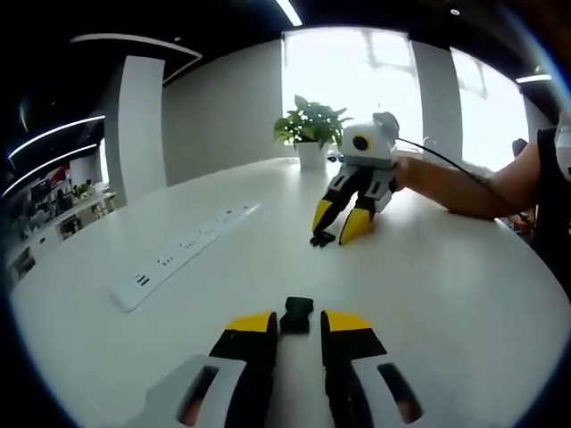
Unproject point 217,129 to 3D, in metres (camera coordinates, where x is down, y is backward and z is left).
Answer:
(-1.304, -2.221, 1.060)

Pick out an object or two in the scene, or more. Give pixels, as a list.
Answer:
- round white worktop (463, 293)

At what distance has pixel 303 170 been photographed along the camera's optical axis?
2.573ft

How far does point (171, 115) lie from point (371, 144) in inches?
132.17

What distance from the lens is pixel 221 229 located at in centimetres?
26.5

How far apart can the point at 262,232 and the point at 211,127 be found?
8.645 ft

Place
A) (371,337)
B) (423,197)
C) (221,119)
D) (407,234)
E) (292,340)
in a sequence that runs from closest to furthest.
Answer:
(371,337)
(292,340)
(407,234)
(423,197)
(221,119)

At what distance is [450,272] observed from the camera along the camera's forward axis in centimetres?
14.5

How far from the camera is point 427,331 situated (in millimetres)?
94

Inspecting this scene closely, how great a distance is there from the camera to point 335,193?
0.815 ft

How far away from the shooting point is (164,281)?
15.5 centimetres

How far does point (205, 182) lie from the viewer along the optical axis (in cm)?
68.6

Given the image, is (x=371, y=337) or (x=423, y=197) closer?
(x=371, y=337)

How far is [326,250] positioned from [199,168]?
2.868m

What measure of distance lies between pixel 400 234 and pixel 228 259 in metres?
0.219

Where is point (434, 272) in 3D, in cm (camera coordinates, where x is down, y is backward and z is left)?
(4.9, -15.0, -14.3)

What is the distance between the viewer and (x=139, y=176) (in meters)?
1.615

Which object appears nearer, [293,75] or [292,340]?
[292,340]
